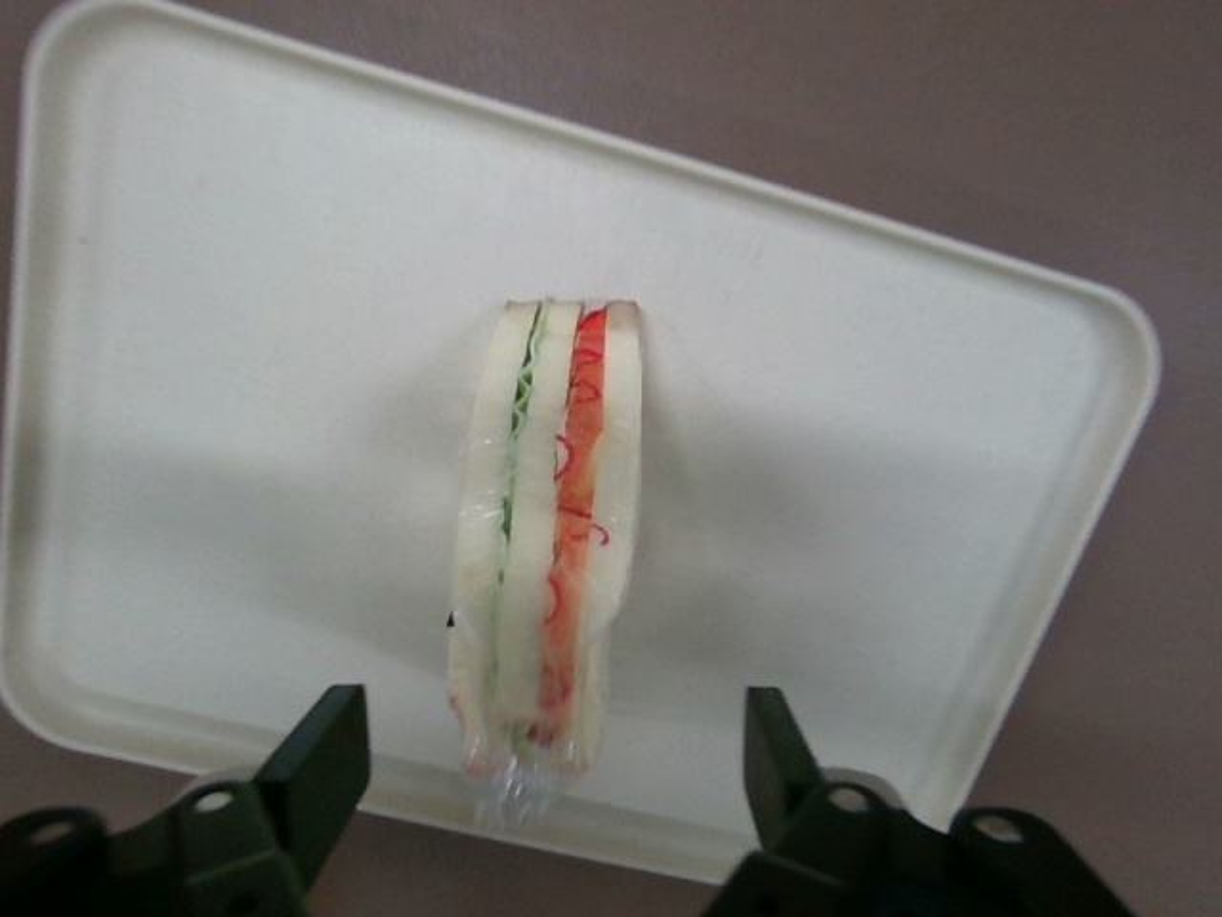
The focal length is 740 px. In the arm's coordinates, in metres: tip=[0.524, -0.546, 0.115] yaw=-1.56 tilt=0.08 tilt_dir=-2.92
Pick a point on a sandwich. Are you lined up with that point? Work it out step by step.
Sandwich: at (545, 547)
Spot straight below the gripper: (567, 637)
Gap right in the image ≈ -0.005 m
Gap up in the image ≈ 0.024 m
Image right, in the arm's axes = (cos(yaw), sin(yaw)) = (cos(-1.56), sin(-1.56)) = (0.011, -1.000)
Image up, in the arm's axes = (-sin(yaw), cos(yaw)) = (1.000, 0.011)
Move = gap right * image right + gap up * image up = -0.005 * (0.011, -1.000) + 0.024 * (1.000, 0.011) = (0.024, 0.005) m
New position = tip + move = (0.524, -0.546) + (0.024, 0.005) = (0.548, -0.541) m
Length of the move = sqrt(0.024^2 + 0.005^2) = 0.025 m
Lined up (within 0.02 m)? 0.025 >= 0.02, so no
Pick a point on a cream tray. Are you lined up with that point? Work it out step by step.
Cream tray: at (231, 342)
Spot straight below the gripper: (567, 637)
Gap right in the image ≈ -0.116 m
Gap up in the image ≈ 0.071 m
Image right, in the arm's axes = (cos(yaw), sin(yaw)) = (cos(-1.56), sin(-1.56)) = (0.011, -1.000)
Image up, in the arm's axes = (-sin(yaw), cos(yaw)) = (1.000, 0.011)
Move = gap right * image right + gap up * image up = -0.116 * (0.011, -1.000) + 0.071 * (1.000, 0.011) = (0.070, 0.117) m
New position = tip + move = (0.524, -0.546) + (0.070, 0.117) = (0.594, -0.429) m
Length of the move = sqrt(0.070^2 + 0.117^2) = 0.136 m
Lined up (within 0.02 m)? 0.136 >= 0.02, so no
